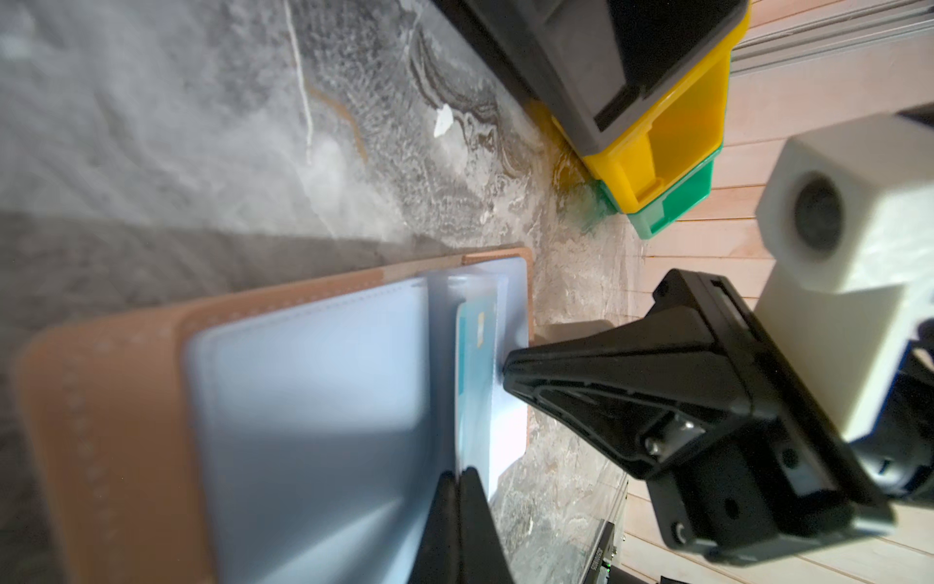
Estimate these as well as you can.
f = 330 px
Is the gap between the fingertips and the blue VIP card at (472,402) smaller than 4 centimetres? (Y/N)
Y
